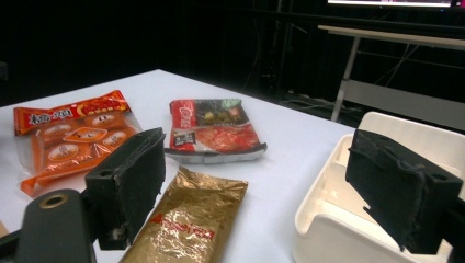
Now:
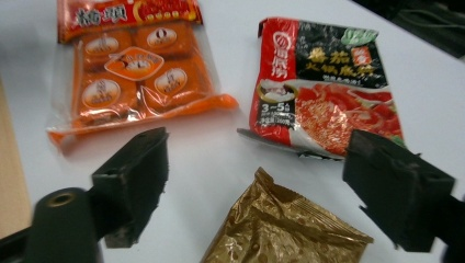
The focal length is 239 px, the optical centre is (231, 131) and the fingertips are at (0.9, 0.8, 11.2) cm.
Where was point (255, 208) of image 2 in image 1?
[181, 188]
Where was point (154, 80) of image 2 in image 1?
[102, 140]
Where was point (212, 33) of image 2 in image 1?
[138, 116]
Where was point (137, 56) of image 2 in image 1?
[86, 131]
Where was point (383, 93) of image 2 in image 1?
[247, 125]
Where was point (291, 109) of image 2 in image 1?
[192, 135]
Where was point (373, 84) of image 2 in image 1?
[241, 122]
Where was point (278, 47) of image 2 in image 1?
[183, 115]
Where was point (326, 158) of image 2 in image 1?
[218, 154]
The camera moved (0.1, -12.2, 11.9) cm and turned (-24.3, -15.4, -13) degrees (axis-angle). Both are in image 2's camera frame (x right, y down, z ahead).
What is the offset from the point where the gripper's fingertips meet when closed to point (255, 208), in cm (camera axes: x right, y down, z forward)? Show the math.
Match in image 1: (181, 188)
Lens distortion: small
With the camera's turn undone = (181, 188) rotated by (24.3, 15.4, 13) degrees = (247, 80)
Shift in y = 80 − 208 = -128 px
Pixels from centre = 80 − 131 = -51 px
Depth = (focal length × move down − pixels from centre × move ahead) / shift = (239 × (-12.2) − (-51) × 11.9) / (-128) = (-2915.8 − (-606.9)) / (-128) = -2308.9 / (-128) = 18.0 cm
Right of the camera = (x − centre x) × depth / focal length = (255 − 231) × 18.0 / 239 = 1.8 cm
Down from the camera = (y − centre y) × depth / focal length = (208 − 131) × 18.0 / 239 = 5.8 cm
Offset = (right, down, depth) − fingertips = (1.8, 5.8, 18.0) − (0.9, 0.8, 11.2) = (0.9, 5.0, 6.8) cm
If I closed now, would that point be between the fingertips? no
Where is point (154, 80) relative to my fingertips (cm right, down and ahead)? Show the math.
Match in image 1: (102, 140)
Lens distortion: small
With the camera's turn undone = (102, 140) rotated by (24.3, 15.4, 13) degrees = (181, 15)
Shift in y = 15 − 80 = -65 px
Pixels from centre = 15 − 131 = -116 px
Depth = (focal length × move down − pixels from centre × move ahead) / shift = (239 × (-12.2) − (-116) × 11.9) / (-65) = (-2915.8 − (-1380.4)) / (-65) = -1535.4 / (-65) = 23.6 cm
Right of the camera = (x − centre x) × depth / focal length = (154 − 231) × 23.6 / 239 = -7.6 cm
Down from the camera = (y − centre y) × depth / focal length = (80 − 131) × 23.6 / 239 = -5.0 cm
Offset = (right, down, depth) − fingertips = (-7.6, -5.0, 23.6) − (0.9, 0.8, 11.2) = (-8.5, -5.8, 12.4) cm
If I closed now, would that point be between the fingertips? no
